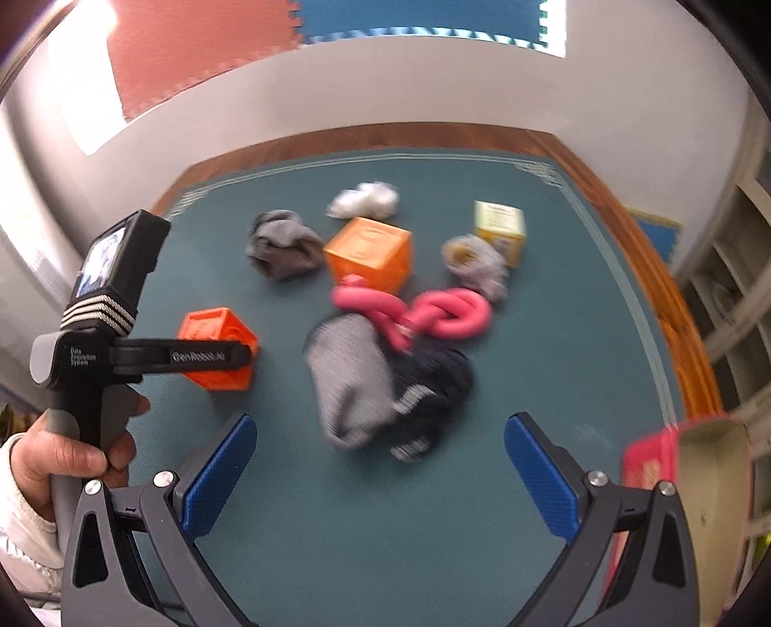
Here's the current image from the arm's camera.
### narrower than 30 millimeters, the grey sock located at column 343, row 356?
no

### From this vantage point, how far off is the grey sock located at column 343, row 356 (mm)? A rough figure will do.
194 millimeters

